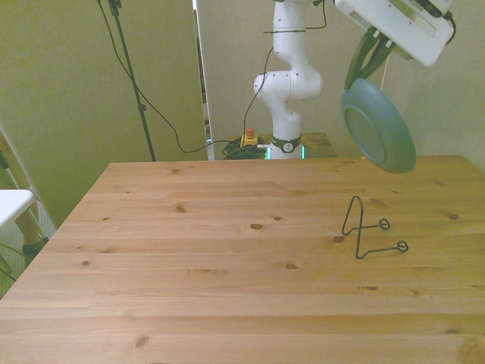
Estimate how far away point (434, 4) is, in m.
0.480
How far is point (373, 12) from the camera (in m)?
0.474
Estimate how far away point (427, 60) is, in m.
0.499
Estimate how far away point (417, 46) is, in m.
0.492
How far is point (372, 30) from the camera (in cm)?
48.7
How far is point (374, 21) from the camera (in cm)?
47.9
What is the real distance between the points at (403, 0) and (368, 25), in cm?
5.8
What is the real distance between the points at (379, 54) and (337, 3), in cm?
10.9
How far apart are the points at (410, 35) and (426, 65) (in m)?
0.060
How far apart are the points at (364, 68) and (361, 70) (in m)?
0.014
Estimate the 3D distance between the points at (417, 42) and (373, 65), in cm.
7.7
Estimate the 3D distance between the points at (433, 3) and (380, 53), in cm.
10.9
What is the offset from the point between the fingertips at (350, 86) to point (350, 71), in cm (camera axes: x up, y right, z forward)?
2.4, -0.1, -0.1
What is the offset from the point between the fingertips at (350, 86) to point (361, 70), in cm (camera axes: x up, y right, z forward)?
2.1, 1.3, -1.5
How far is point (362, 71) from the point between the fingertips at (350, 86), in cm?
3.0
